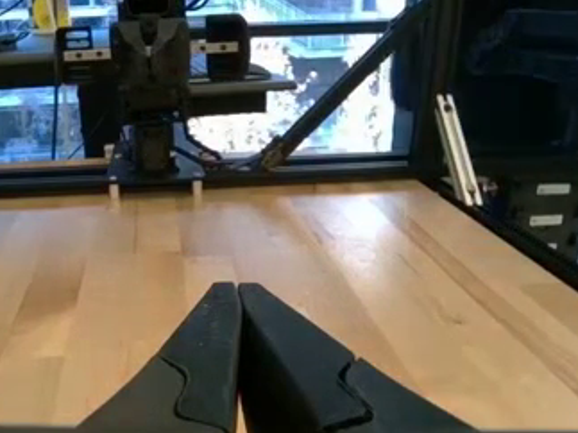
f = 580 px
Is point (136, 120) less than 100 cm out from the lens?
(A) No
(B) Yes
(B)

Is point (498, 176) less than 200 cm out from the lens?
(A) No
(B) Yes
(B)

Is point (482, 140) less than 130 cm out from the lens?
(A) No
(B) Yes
(B)

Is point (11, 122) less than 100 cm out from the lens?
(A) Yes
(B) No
(B)

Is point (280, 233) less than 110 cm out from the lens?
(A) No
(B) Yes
(B)

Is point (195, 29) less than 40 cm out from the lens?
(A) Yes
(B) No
(B)

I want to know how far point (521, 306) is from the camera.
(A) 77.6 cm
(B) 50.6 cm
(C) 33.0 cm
(B)

